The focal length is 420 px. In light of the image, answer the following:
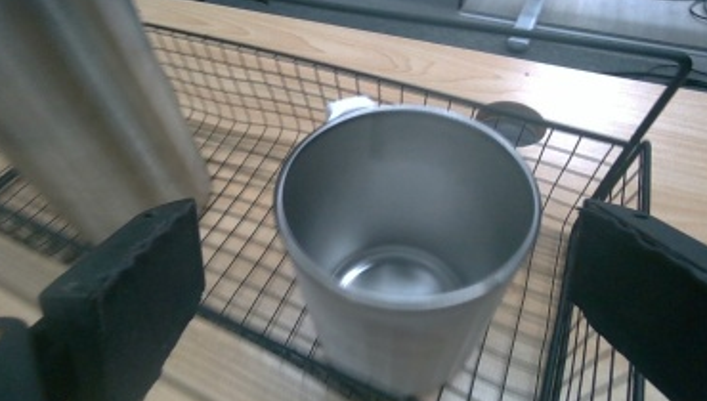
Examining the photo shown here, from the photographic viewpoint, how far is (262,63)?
369 millimetres

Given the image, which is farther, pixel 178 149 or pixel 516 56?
pixel 516 56

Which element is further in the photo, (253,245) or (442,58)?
(442,58)

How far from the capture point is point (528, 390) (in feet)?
0.632

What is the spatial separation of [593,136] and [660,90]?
7.51 inches

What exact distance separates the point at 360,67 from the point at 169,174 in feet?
0.645

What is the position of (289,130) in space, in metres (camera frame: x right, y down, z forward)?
(-0.048, -0.053, 0.313)

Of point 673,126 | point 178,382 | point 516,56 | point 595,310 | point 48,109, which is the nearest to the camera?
point 595,310

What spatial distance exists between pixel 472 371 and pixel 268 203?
0.154m

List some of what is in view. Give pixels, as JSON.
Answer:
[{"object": "shorter steel cup", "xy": [409, 241]}]

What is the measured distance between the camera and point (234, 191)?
0.276m

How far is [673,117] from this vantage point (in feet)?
0.991

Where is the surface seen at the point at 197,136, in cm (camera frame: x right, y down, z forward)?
(-11.8, -4.9, 31.2)

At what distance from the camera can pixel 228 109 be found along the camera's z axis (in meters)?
0.331

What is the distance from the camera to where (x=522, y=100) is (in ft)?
1.055

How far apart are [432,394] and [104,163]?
190mm

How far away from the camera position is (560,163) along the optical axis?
0.917 feet

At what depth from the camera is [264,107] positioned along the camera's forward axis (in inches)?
13.04
